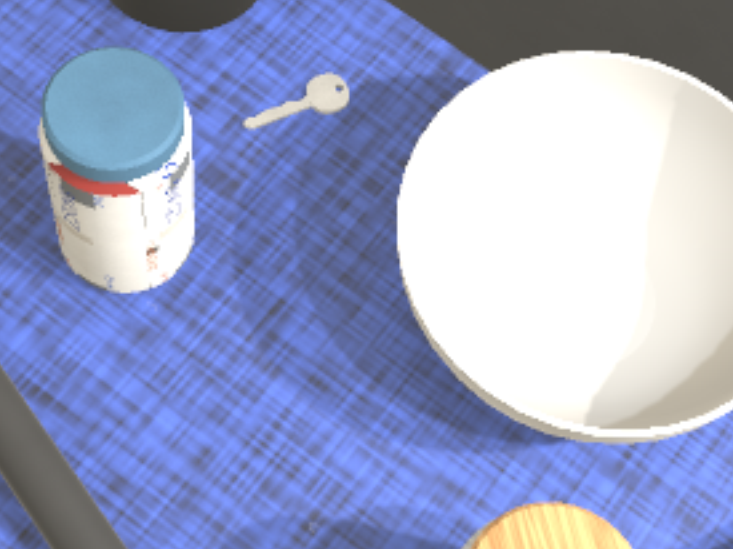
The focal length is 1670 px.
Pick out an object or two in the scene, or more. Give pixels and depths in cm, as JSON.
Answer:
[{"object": "key", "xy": [313, 99], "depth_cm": 80.0}, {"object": "bowl", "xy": [603, 246], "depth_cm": 77.9}]

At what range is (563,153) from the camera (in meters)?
0.779

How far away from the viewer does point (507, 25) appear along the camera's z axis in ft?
4.513

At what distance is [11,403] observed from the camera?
2.314 feet

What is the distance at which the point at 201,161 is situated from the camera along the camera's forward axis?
0.785 meters

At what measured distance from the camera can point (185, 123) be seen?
2.213ft

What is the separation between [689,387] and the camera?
73.4 cm
